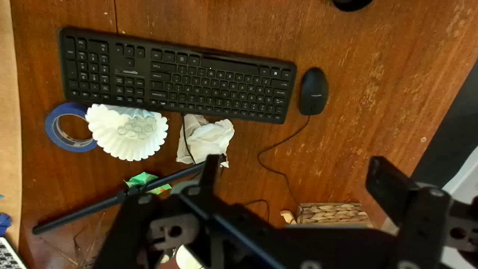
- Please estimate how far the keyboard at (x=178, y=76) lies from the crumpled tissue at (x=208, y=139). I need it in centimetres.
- 15.8cm
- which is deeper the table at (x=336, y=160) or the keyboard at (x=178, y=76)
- the table
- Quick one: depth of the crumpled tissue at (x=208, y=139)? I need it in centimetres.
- 62.4cm
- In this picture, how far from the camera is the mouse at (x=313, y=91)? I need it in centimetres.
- 58.9cm
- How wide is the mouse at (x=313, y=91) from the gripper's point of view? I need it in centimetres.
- 6.2cm
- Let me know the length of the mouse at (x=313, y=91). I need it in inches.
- 4.2in
